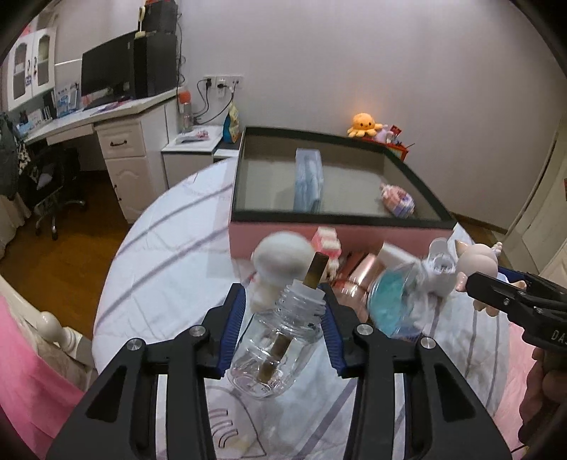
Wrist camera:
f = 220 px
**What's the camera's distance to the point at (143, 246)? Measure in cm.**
20.8 centimetres

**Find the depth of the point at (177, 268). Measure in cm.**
19.6 centimetres

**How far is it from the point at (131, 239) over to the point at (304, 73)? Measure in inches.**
51.1 inches

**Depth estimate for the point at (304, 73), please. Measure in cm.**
103.5 centimetres

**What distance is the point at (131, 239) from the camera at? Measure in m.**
0.214 metres

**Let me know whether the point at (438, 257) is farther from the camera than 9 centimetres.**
yes

